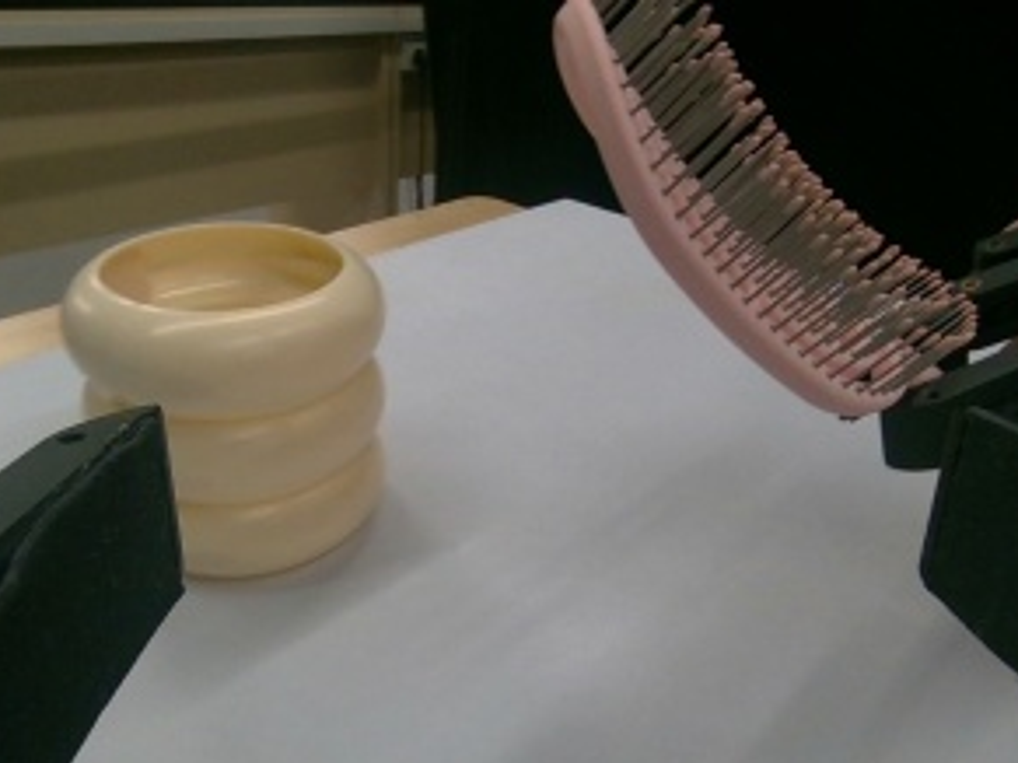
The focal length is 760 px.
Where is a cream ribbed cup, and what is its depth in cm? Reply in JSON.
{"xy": [281, 334], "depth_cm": 22.3}
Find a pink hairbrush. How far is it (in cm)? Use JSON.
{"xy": [830, 306], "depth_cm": 16.1}
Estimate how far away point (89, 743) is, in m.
0.213
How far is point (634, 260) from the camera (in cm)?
55.2
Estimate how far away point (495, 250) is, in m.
0.557
